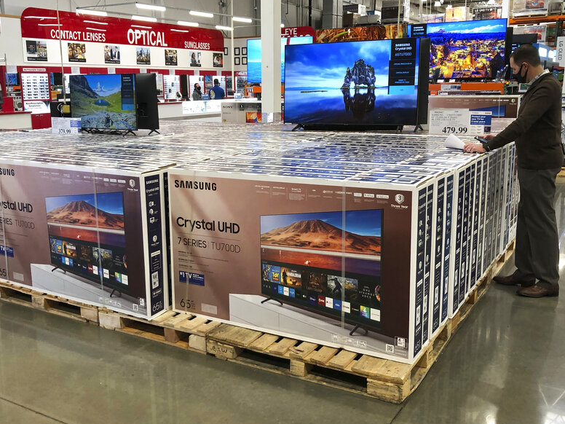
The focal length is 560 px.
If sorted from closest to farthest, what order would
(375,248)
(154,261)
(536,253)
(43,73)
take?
(375,248)
(154,261)
(536,253)
(43,73)

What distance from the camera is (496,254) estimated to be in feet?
16.6

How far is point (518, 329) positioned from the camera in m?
3.99

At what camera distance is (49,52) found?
16.9 metres

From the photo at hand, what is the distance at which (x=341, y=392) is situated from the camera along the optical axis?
124 inches

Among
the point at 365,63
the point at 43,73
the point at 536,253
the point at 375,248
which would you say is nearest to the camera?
the point at 375,248

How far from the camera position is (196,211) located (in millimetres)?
3602

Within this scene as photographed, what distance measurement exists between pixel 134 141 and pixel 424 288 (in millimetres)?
3422

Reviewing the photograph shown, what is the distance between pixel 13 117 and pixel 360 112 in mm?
10324

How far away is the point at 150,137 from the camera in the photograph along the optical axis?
19.9ft

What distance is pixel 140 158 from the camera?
4.21 meters

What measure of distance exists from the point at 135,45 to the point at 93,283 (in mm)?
17345

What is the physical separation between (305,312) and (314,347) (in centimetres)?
21

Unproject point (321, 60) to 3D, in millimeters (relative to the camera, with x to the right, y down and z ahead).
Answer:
(398, -1551, 5717)

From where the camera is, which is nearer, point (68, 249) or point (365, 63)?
point (68, 249)

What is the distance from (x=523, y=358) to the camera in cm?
358

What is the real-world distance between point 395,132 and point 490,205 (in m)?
1.56

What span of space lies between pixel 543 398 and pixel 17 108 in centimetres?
1542

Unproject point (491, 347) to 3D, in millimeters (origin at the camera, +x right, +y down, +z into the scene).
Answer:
(1351, 875, 3719)

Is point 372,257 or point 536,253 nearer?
point 372,257

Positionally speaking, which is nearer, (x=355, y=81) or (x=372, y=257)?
(x=372, y=257)

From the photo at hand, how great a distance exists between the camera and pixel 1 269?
14.5ft

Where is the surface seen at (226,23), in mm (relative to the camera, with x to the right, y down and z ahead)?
(-2591, -8639, 25329)
